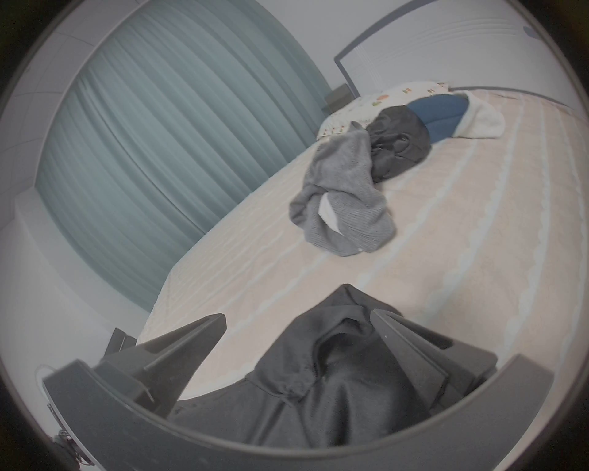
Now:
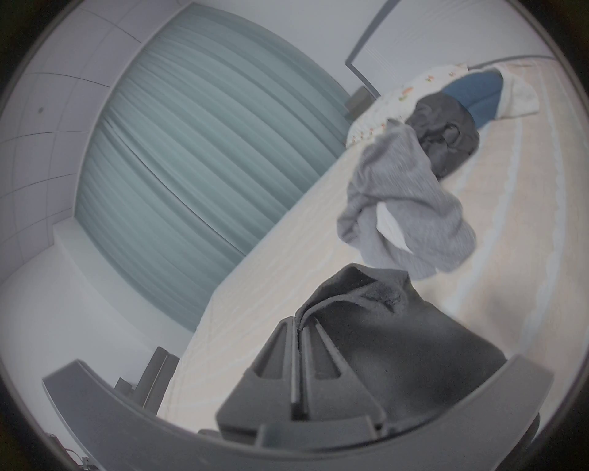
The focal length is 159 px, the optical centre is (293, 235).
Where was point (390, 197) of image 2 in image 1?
[331, 189]
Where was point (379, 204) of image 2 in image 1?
[324, 194]
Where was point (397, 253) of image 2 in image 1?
[332, 234]
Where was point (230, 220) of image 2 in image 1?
[193, 197]
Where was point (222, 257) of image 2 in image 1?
[182, 235]
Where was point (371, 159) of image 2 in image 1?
[323, 156]
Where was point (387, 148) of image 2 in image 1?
[337, 149]
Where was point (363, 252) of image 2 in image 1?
[305, 232]
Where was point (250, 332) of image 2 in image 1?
[205, 302]
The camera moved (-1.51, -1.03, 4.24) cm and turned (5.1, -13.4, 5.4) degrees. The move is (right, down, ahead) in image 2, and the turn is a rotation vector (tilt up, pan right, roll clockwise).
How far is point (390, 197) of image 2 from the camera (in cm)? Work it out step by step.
Match in image 1: (331, 189)
Lens distortion: too large to triangulate
Depth by eye: about 17.1 cm
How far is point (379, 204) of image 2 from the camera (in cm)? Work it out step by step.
Match in image 1: (324, 194)
Lens distortion: too large to triangulate
Depth by eye: about 19.6 cm
